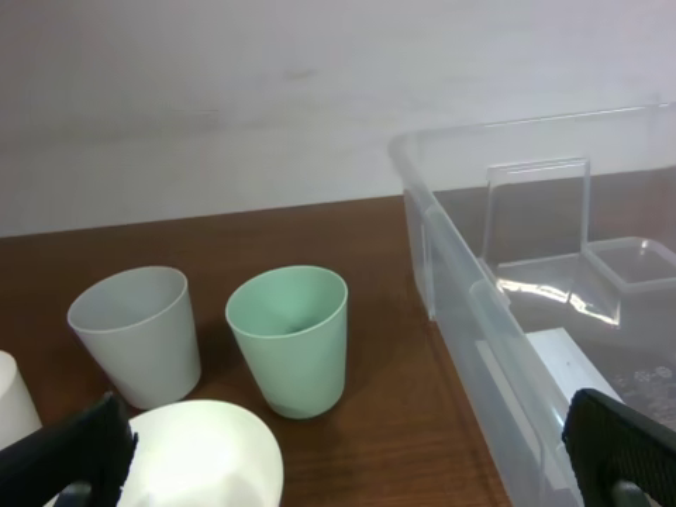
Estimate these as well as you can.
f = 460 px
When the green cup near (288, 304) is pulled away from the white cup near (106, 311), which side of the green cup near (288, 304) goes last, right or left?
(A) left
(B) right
A
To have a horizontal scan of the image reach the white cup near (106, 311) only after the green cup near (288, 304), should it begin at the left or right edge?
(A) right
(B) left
A
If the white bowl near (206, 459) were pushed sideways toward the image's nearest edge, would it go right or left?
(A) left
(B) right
A
